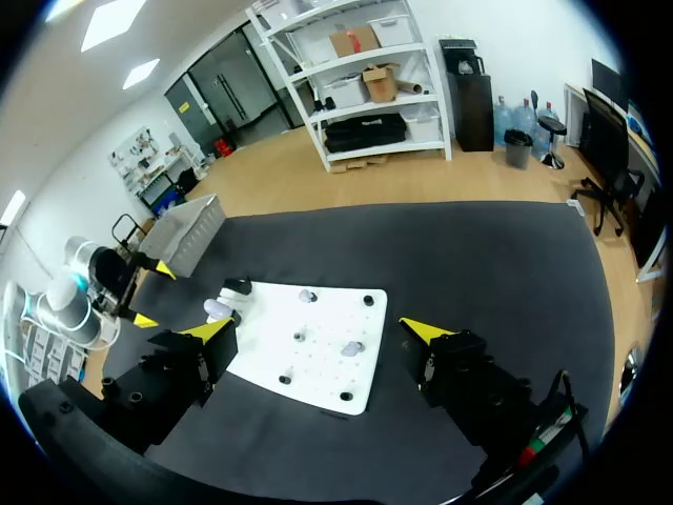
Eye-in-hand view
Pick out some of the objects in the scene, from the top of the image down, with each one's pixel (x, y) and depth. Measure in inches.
1. cardboard box: [380, 81]; 48.5 in
2. black coffee machine: [469, 85]; 43.8 in
3. white plastic storage bin: [349, 91]; 55.0 in
4. black cabinet: [471, 95]; 46.0 in
5. white plastic storage bin: [422, 122]; 57.8 in
6. black bag: [369, 130]; 68.4 in
7. black bag: [187, 180]; 144.6 in
8. white plastic storage bin: [182, 236]; 18.1 in
9. white rectangular board: [319, 347]; 10.1 in

